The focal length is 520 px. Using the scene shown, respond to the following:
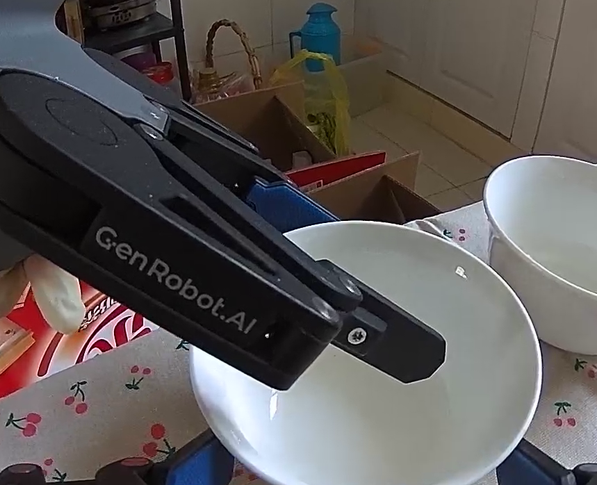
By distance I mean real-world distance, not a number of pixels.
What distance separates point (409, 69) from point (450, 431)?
1614 millimetres

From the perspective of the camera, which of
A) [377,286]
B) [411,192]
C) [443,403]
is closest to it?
[443,403]

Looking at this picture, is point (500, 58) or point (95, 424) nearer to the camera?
point (95, 424)

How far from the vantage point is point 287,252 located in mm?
105

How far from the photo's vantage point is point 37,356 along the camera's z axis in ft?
1.351

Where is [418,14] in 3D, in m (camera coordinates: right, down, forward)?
(0.343, -0.715, 1.462)

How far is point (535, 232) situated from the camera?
0.248 metres

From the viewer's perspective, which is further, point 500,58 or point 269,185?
point 500,58

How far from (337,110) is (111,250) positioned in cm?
118.4

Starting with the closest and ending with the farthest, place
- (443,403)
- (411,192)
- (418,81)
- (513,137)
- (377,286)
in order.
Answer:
1. (443,403)
2. (377,286)
3. (411,192)
4. (513,137)
5. (418,81)

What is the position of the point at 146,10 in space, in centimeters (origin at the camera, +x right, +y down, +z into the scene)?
(-41.8, -62.9, 125.8)

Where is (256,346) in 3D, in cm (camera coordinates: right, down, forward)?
(-0.8, 1.8, 9.0)

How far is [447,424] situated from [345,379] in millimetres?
39

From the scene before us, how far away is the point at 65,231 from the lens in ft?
0.265

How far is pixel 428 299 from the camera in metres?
0.178

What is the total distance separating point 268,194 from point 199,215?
10.7 cm

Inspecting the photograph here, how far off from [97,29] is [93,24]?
1.9cm

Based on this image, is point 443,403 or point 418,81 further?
point 418,81

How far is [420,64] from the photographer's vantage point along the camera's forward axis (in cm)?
154.8

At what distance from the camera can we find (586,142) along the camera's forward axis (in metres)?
1.082

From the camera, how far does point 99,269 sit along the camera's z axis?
8.1 cm

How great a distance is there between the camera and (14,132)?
0.076m

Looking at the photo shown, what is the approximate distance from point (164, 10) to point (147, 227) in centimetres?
147.9
